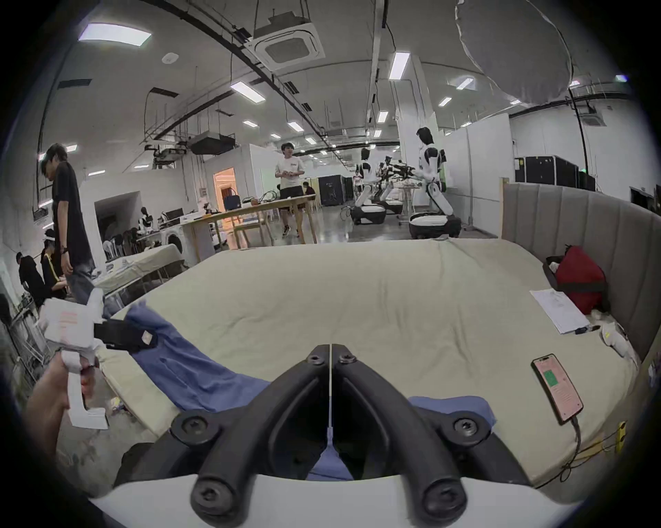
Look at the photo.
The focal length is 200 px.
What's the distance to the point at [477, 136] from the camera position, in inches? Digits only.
76.9
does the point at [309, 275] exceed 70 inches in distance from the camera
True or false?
False.
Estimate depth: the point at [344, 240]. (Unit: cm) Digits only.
300.9
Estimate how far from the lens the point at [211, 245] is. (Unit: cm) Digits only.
273.0
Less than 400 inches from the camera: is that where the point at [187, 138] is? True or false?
True.
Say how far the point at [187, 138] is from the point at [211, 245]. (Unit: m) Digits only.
6.010
